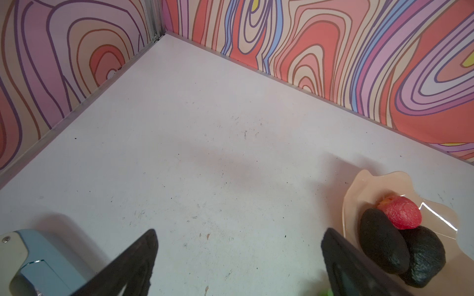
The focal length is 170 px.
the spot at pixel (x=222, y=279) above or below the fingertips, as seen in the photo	below
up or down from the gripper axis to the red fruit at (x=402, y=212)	down
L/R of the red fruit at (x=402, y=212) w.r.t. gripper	right
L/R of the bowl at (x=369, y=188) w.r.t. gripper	right
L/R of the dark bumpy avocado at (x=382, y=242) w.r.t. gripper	right
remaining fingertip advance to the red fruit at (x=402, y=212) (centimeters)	14
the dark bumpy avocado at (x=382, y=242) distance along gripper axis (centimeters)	11
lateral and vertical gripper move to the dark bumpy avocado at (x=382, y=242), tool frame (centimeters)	right 23, down 16
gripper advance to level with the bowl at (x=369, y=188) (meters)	0.19
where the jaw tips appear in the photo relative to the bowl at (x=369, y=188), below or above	below
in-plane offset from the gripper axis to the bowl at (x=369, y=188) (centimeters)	right 26, down 13
